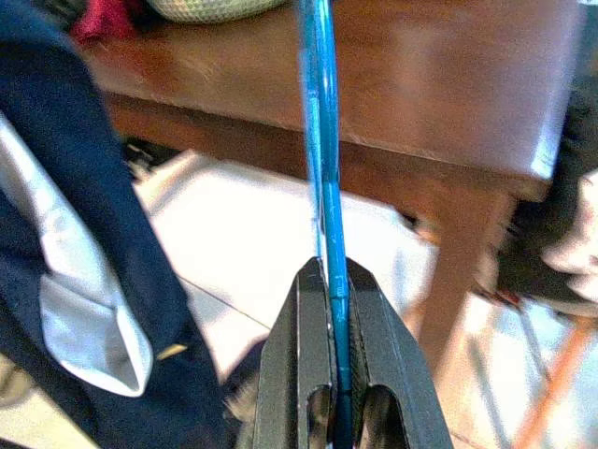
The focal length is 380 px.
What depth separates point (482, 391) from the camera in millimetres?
777

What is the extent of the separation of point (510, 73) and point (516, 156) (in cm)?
10.9

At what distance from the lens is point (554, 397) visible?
556mm

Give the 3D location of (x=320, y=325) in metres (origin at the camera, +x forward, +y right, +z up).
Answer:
(0.076, 0.004, -0.021)

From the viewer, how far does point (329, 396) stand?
67 mm

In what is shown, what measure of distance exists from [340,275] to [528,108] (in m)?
0.261

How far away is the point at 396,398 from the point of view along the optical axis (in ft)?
0.211

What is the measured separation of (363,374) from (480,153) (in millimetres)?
216

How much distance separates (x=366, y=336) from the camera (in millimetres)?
74

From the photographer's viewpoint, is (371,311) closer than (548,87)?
Yes

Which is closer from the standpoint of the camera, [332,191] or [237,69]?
[332,191]

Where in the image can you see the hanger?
[322, 151]

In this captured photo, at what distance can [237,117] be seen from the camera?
31.4cm

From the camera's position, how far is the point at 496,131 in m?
0.257

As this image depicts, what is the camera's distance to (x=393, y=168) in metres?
0.270

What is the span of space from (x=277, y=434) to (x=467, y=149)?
0.762 ft

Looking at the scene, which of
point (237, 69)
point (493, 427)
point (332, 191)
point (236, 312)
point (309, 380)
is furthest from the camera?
point (236, 312)

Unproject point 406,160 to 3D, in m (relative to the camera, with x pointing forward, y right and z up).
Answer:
(0.261, 0.073, 0.040)
